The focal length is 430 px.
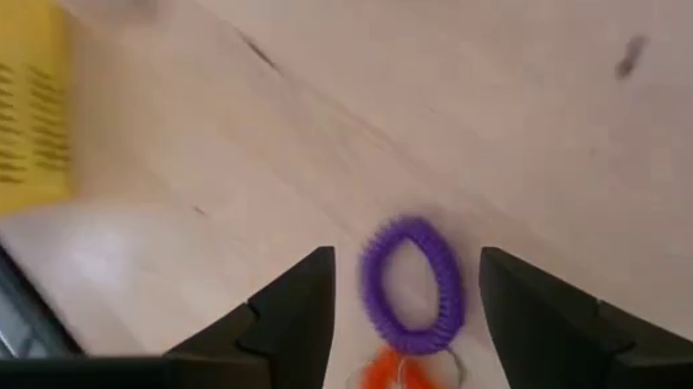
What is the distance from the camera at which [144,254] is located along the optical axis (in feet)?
0.878

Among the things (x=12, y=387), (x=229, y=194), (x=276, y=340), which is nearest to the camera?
(x=12, y=387)

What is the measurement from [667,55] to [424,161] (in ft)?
0.298

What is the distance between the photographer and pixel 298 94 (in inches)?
8.13

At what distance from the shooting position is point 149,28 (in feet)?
0.832

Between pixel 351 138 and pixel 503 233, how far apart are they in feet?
0.253

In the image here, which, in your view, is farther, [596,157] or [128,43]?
[128,43]

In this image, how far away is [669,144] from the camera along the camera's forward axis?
13.6 centimetres

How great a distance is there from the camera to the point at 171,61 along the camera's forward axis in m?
0.246

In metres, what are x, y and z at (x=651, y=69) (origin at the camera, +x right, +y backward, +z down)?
(0.102, -0.137, -0.042)

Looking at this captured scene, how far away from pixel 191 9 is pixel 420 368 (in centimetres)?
21.5

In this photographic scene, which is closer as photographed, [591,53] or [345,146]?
[591,53]

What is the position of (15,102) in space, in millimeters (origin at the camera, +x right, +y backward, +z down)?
(-185, -252, -51)

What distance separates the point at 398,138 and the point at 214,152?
0.106 meters

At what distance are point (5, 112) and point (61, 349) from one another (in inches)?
6.59

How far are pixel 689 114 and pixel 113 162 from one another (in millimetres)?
294

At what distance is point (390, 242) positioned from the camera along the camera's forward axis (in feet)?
0.605

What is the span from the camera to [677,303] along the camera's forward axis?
13.7 centimetres

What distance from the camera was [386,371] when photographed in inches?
7.36

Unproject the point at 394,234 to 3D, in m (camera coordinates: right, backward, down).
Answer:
(0.021, -0.183, 0.017)

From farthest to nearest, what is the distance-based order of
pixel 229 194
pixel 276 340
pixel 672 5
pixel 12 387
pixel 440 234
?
pixel 229 194, pixel 440 234, pixel 672 5, pixel 276 340, pixel 12 387

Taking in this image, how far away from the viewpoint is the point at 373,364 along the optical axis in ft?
0.629

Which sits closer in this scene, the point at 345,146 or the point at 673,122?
the point at 673,122
